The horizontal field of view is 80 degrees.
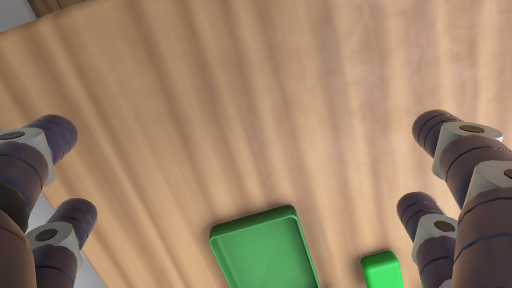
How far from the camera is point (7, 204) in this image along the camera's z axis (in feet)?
0.335

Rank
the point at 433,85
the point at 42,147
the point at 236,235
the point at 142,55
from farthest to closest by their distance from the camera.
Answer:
1. the point at 236,235
2. the point at 433,85
3. the point at 142,55
4. the point at 42,147

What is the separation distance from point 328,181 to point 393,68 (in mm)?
156

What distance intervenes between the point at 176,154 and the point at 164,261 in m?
0.171

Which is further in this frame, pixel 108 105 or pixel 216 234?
pixel 216 234

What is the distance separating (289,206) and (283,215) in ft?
0.063

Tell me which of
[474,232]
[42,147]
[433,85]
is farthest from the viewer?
[433,85]

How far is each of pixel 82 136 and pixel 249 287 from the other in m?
0.312

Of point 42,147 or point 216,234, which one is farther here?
point 216,234

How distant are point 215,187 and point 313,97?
0.549 feet

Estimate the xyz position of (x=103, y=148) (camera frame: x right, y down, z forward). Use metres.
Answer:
(-0.185, 0.005, 0.369)

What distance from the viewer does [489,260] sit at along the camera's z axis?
0.071 metres

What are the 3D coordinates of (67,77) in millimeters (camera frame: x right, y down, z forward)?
(-208, -74, 336)

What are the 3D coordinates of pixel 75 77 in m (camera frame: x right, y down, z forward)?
(-0.200, -0.074, 0.336)

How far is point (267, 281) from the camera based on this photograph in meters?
0.452

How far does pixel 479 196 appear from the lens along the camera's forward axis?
9.9 cm

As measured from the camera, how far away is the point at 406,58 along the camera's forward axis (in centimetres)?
33.9

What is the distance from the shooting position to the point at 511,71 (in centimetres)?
34.7

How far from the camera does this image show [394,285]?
1.405 feet

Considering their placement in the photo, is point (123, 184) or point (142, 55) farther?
point (123, 184)

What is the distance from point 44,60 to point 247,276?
0.377 m

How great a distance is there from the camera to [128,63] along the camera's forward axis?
13.09 inches

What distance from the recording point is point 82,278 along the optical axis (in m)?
0.946
